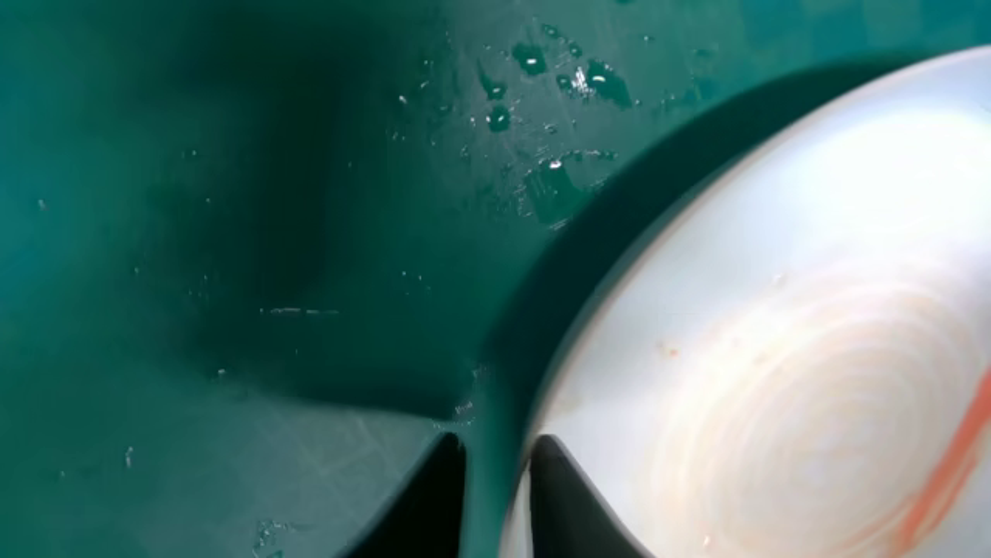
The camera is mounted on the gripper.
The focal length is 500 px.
Question: Estimate how much forward motion is left before the fingertips draw even with the white plate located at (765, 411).
A. 4 centimetres
B. 3 centimetres
Answer: B

Question: Which direction and how far sideways to align the fingertips with the white plate?
A. right: 7 centimetres
B. left: 7 centimetres
Answer: A

